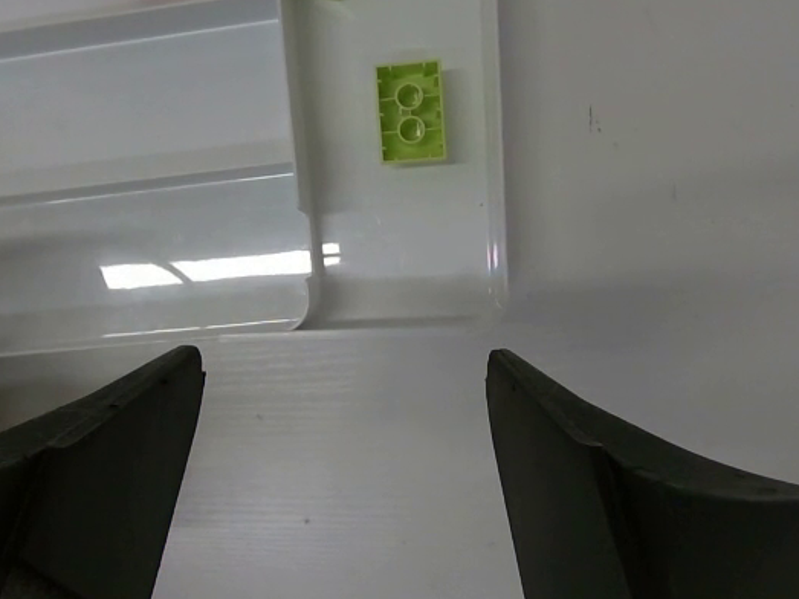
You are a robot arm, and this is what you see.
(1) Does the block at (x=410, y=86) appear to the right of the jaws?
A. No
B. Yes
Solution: B. Yes
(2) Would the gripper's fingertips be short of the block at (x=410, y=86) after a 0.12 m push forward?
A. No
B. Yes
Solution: B. Yes
